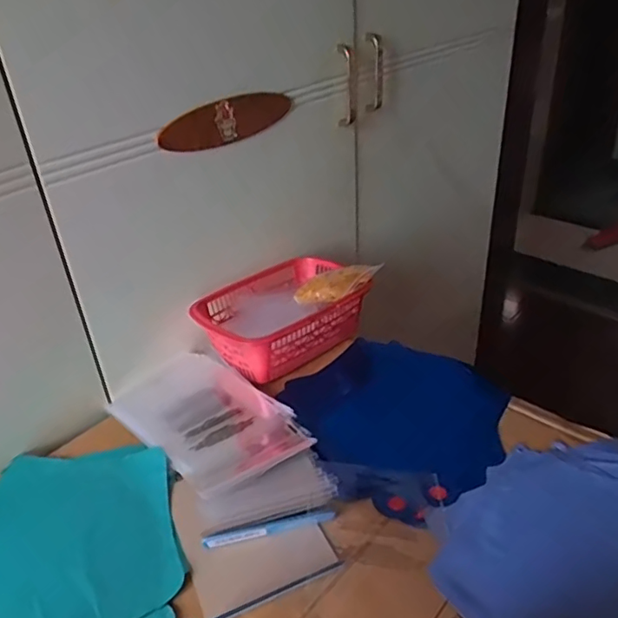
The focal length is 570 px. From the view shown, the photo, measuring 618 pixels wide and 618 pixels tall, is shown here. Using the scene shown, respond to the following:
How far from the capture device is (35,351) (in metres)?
0.654

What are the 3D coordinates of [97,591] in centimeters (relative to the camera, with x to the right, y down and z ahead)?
(-17.4, 23.3, 46.4)

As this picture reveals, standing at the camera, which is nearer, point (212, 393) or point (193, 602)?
point (193, 602)

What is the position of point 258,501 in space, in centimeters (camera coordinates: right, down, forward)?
(-4.6, 17.4, 51.4)

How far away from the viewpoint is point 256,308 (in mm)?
760

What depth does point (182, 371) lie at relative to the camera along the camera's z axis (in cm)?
71.6

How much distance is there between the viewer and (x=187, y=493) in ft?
1.775

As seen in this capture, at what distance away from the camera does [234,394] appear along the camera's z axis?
66.9cm

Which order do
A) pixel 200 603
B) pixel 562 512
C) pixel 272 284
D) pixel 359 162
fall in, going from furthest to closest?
pixel 359 162 > pixel 272 284 > pixel 562 512 > pixel 200 603

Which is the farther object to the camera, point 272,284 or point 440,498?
point 272,284

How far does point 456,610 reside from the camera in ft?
1.435

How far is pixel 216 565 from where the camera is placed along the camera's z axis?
0.480 m

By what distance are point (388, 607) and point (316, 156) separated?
0.612 m

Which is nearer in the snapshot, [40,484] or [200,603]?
[200,603]

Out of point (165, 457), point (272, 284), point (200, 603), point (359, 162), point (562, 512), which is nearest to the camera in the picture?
point (200, 603)

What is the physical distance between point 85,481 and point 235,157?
1.636 feet

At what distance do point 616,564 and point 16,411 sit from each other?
61.7 cm

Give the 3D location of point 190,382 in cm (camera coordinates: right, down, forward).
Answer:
(-14.5, 9.0, 69.4)

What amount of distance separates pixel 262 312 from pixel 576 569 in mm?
453

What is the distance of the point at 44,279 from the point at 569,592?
1.990 feet

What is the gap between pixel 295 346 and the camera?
2.223 feet

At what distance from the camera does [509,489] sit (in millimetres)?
538

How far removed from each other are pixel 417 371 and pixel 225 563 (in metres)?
0.318
